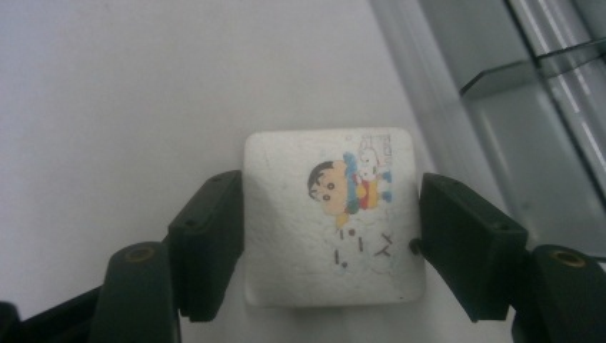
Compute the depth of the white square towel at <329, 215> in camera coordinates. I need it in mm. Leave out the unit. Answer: 86
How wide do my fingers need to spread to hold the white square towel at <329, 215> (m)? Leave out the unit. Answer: 0.049
